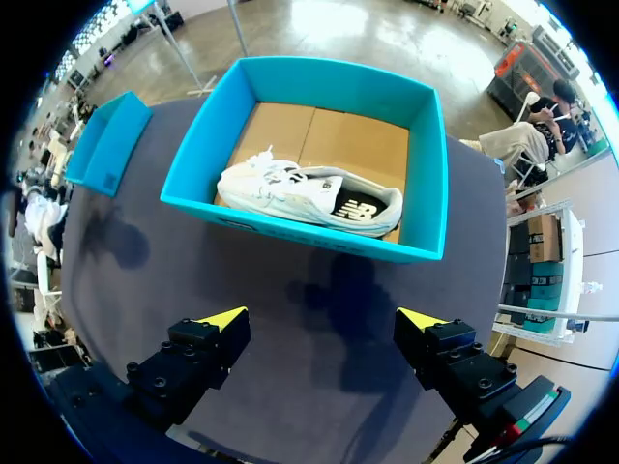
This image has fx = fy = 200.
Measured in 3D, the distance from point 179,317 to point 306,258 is 29.9cm.
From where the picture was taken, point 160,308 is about 32.0cm away.
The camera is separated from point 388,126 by 37.8cm.
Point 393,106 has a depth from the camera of 32.6cm.
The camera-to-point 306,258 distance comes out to 34.4cm.
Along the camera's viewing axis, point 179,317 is 32.1cm out.
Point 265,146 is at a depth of 36.5cm.
